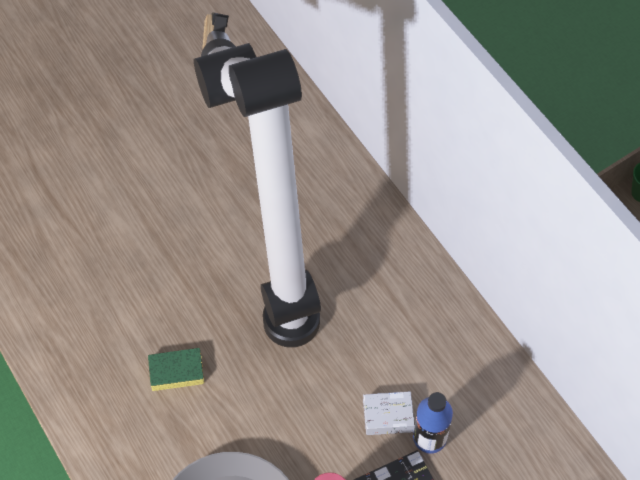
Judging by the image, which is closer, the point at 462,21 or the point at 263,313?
the point at 263,313

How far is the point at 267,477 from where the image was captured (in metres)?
2.12

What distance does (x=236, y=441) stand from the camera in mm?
2173

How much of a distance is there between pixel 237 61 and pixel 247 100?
0.319ft

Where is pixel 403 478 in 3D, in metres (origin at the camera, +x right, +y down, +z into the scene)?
(0.141, 0.404, 2.125)

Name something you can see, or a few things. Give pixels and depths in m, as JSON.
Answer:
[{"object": "box", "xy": [388, 413], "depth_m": 2.168}]

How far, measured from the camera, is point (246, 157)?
2.48 m

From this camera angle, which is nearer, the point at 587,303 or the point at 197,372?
the point at 587,303

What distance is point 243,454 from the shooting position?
83.17 inches

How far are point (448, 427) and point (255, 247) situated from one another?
531mm

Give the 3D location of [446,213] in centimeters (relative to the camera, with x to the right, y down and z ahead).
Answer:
(23.0, -4.8, 228.8)

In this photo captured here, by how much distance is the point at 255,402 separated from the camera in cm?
221.1

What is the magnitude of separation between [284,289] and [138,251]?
0.37 m

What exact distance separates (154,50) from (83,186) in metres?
0.36

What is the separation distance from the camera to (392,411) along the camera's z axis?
2170 mm

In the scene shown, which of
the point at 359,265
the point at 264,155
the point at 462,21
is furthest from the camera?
the point at 462,21

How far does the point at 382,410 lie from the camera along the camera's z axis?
7.122 ft

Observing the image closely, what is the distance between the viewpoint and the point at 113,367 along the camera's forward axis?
2246mm
